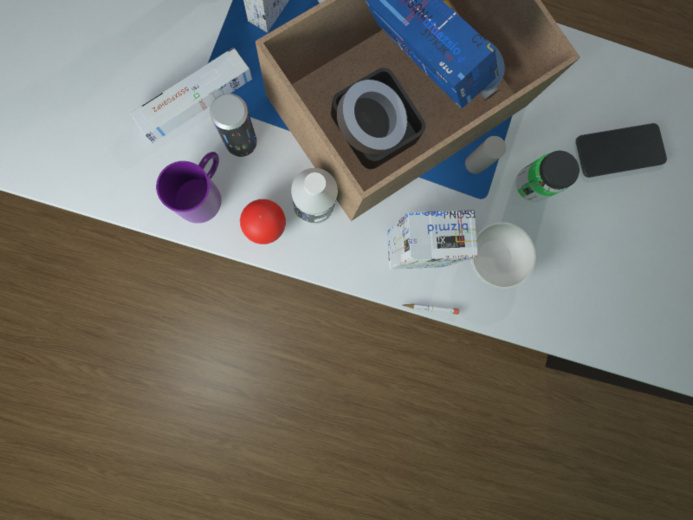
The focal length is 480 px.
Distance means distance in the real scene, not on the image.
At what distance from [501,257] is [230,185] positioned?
0.475m

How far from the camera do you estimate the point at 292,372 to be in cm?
162.9

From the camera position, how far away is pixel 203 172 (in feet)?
2.282

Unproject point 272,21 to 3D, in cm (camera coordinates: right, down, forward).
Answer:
(-12.7, -40.9, 81.5)

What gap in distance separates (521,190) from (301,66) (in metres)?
0.425

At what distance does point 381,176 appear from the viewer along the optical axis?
81.3 centimetres

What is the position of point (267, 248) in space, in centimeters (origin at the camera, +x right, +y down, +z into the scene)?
(-13.2, -1.9, 78.9)

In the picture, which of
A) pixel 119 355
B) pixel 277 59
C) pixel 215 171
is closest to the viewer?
pixel 277 59

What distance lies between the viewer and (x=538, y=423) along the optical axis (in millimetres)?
1682

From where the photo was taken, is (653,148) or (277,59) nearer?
(277,59)

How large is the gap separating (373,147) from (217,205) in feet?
0.877

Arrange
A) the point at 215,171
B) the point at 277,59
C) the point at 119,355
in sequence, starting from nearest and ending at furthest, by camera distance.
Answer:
the point at 277,59, the point at 215,171, the point at 119,355

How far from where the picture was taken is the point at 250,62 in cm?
81.6

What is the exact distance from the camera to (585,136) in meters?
0.845

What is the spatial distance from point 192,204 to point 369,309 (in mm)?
986

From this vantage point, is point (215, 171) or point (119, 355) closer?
point (215, 171)

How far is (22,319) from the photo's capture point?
157.5cm

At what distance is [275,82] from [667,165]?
2.333ft

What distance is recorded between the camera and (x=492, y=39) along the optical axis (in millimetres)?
812

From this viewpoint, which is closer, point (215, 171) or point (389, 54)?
point (215, 171)

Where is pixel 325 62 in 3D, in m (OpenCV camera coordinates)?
(-0.037, -0.339, 0.818)

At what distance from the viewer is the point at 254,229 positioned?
72.8 cm

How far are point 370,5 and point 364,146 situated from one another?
0.199m
